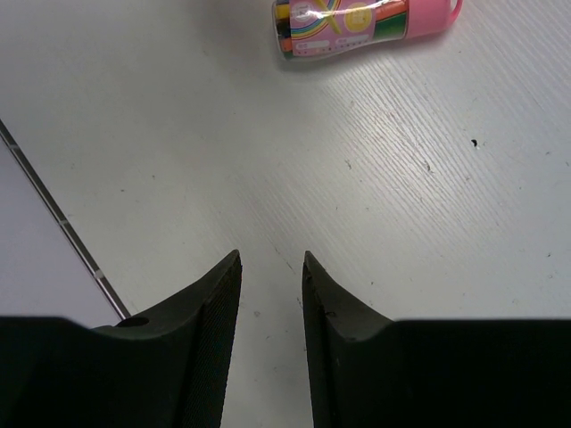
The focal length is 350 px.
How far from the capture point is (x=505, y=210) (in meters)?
0.263

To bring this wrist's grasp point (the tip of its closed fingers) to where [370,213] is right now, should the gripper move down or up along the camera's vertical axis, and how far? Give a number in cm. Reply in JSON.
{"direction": "up", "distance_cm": 2.1}

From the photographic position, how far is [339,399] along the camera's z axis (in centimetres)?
6.2

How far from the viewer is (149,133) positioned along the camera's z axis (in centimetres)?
32.1

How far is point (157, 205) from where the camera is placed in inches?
12.69

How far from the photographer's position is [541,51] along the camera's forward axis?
25.3 cm

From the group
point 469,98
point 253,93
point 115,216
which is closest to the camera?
point 469,98

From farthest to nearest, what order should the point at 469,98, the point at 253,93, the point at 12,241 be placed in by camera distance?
the point at 12,241, the point at 253,93, the point at 469,98

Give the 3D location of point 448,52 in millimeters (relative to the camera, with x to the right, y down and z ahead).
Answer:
(125, -129, 266)

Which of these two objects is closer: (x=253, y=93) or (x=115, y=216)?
(x=253, y=93)

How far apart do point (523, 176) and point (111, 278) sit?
36.6 cm

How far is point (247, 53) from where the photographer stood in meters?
0.298

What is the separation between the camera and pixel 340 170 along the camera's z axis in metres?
0.287

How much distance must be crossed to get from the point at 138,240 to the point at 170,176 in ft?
0.224

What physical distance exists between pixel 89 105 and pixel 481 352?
38.4 centimetres

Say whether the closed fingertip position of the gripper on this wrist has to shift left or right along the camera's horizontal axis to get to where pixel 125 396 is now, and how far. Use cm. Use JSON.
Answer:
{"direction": "left", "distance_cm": 1.7}

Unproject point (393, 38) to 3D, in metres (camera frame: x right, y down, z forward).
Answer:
(0.081, -0.136, 0.261)

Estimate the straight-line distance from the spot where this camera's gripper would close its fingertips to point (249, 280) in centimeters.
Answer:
16.5

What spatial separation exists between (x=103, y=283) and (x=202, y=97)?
0.202 m

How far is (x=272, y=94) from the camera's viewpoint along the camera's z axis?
0.296m

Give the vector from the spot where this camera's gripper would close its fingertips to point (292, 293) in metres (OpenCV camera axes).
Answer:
(0.012, 0.047, 0.151)

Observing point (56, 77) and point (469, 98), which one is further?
point (56, 77)

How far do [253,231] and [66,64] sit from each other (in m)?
0.247

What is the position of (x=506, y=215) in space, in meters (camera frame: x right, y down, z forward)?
(0.168, -0.003, 0.263)

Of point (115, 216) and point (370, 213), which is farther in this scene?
point (115, 216)

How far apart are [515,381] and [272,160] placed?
27.8 cm

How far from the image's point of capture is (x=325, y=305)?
8.9 cm
